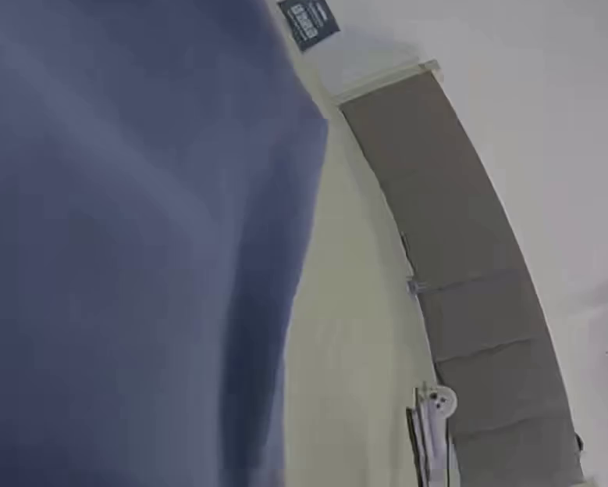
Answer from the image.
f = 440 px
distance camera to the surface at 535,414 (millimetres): 807
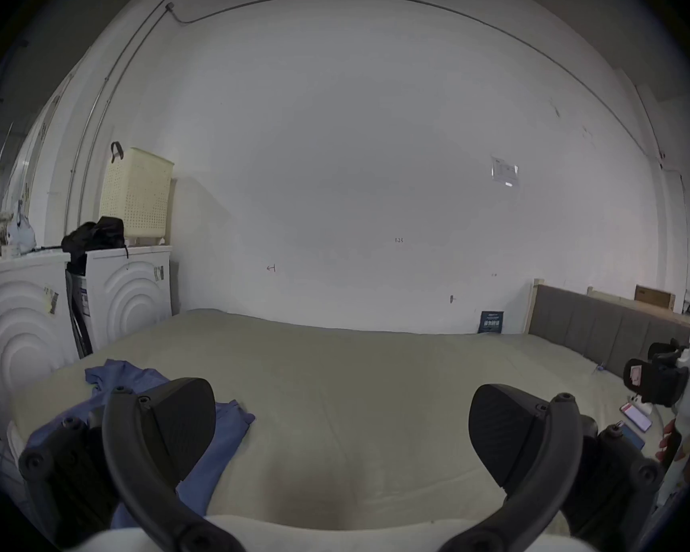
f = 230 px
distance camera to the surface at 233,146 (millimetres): 1053
